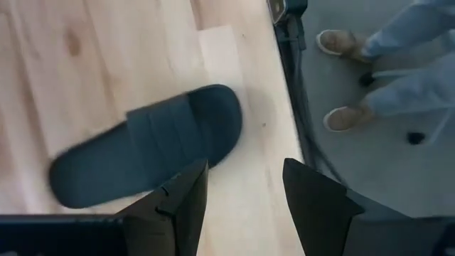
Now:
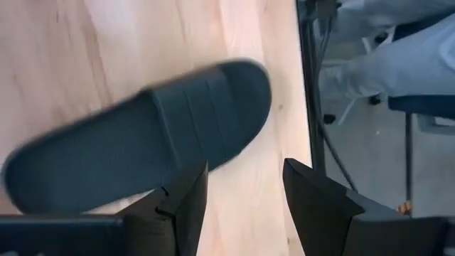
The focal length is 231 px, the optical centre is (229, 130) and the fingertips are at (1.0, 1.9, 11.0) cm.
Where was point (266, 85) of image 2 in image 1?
[237, 104]
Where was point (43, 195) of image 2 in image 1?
[71, 191]
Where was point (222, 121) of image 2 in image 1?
[186, 136]
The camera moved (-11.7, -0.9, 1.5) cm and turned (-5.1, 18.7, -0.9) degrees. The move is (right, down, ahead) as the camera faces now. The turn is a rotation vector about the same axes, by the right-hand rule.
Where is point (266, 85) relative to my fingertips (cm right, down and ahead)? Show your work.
In image 1: (237, 104)
Lens distortion: small
With the camera's turn undone = (237, 104) rotated by (5.1, -18.7, 0.9) degrees = (160, 81)
Parallax in x = 160 - 266 = -106 px
Pixels from centre = 160 - 229 = -69 px
Depth = (focal length · move right - pixels from centre · move ahead) / parallax = (231 · (-11.7) - (-69) · 1.5) / (-106) = (-2702.7 - (-103.5)) / (-106) = -2599.2 / (-106) = 24.5 cm
Right of the camera = (x - centre x) · depth / focal length = (266 - 229) · 24.5 / 231 = 3.9 cm
Down from the camera = (y - centre y) · depth / focal length = (85 - 130) · 24.5 / 231 = -4.8 cm
Offset = (right, down, depth) - fingertips = (3.9, -4.8, 24.5) - (1.0, 1.9, 11.0) = (2.9, -6.7, 13.5) cm
Between the fingers? no
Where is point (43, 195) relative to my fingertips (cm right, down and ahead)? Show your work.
In image 1: (71, 191)
Lens distortion: small
With the camera's turn undone = (71, 191) rotated by (5.1, -18.7, 0.9) degrees = (-73, 183)
Parallax in x = -73 - 43 = -116 px
Pixels from centre = -73 - 229 = -302 px
Depth = (focal length · move right - pixels from centre · move ahead) / parallax = (231 · (-11.7) - (-302) · 1.5) / (-116) = (-2702.7 - (-453)) / (-116) = -2249.7 / (-116) = 19.4 cm
Right of the camera ≈ -15.8 cm
Down from the camera ≈ 5.5 cm
Offset = (right, down, depth) - fingertips = (-15.8, 5.5, 19.4) - (1.0, 1.9, 11.0) = (-16.8, 3.6, 8.4) cm
Between the fingers? no
